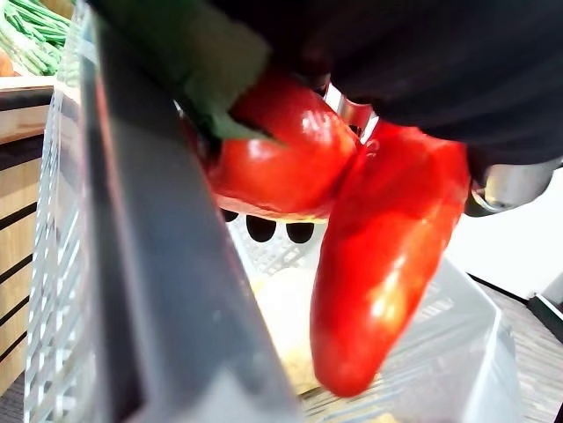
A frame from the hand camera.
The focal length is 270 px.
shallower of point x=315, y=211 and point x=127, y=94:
Point x=127, y=94
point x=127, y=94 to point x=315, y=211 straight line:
6 centimetres
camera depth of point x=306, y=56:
7 centimetres
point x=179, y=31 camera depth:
6 centimetres
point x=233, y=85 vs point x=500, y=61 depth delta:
2 centimetres
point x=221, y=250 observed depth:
6 centimetres
